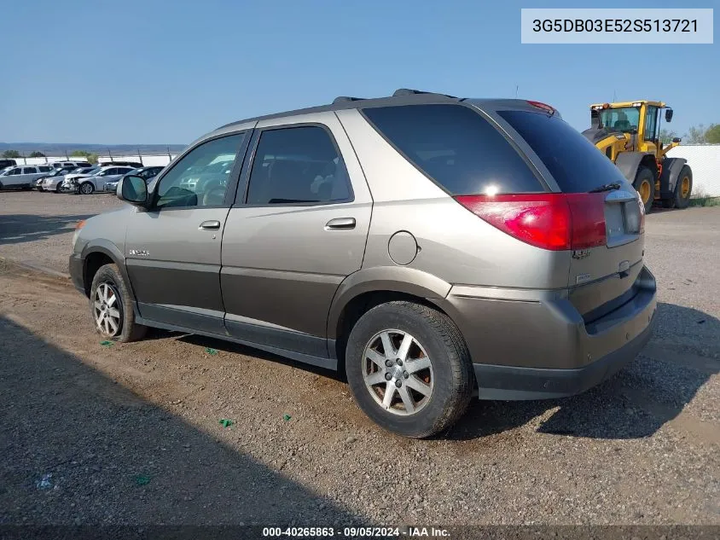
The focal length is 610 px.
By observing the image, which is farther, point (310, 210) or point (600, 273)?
point (310, 210)

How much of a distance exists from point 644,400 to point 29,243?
39.5ft

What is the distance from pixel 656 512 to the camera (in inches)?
109

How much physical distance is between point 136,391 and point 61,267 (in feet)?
18.8

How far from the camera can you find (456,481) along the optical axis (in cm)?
308

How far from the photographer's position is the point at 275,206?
4024 mm

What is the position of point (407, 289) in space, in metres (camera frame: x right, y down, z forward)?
(0.26, 0.11, 3.31)

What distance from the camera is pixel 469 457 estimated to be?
331 centimetres

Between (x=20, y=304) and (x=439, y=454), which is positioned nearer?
(x=439, y=454)

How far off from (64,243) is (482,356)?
1120cm

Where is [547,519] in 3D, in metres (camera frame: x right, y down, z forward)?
(0.85, 1.13, 2.75)

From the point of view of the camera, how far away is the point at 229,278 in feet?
14.0

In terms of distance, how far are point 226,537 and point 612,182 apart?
2.77 metres

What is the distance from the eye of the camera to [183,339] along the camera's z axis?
560 centimetres

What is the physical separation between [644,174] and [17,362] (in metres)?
15.9

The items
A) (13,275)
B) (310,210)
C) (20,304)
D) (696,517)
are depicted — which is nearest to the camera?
(696,517)

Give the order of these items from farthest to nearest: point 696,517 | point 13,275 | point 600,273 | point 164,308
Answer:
point 13,275, point 164,308, point 600,273, point 696,517

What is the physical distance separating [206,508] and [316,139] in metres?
2.30

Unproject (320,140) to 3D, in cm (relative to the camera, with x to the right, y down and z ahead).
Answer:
(-26, -84, 394)

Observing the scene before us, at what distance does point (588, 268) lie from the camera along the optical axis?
3.11m

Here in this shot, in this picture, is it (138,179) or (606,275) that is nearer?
(606,275)

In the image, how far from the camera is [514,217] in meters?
3.00

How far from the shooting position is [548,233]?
2.95 m
